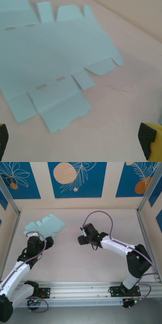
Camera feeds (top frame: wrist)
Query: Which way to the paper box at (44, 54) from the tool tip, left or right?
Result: Left, judging by the image.
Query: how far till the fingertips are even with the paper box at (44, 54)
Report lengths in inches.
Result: Around 8.5 inches to go.
